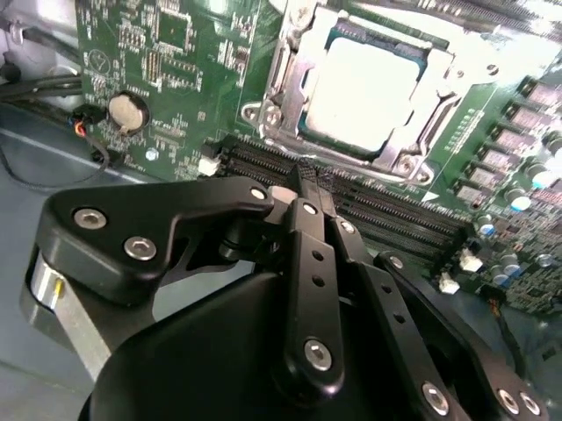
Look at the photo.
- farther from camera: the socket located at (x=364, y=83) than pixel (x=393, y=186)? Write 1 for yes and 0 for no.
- 0
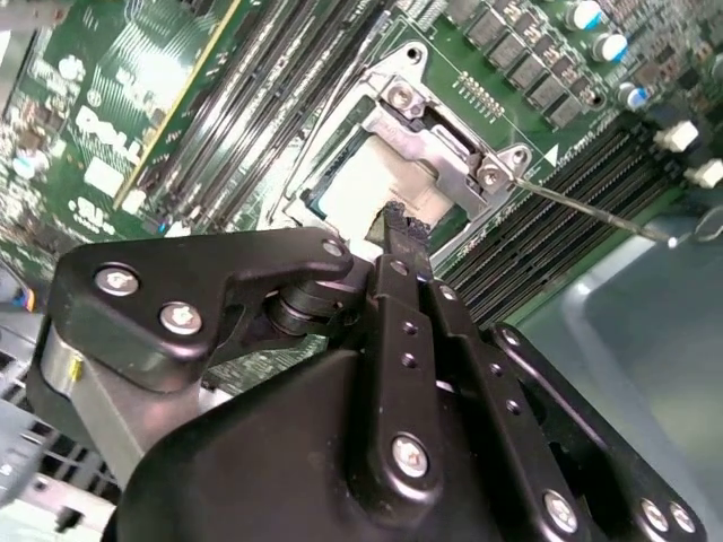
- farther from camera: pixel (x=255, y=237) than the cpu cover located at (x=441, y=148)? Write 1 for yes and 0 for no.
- 0
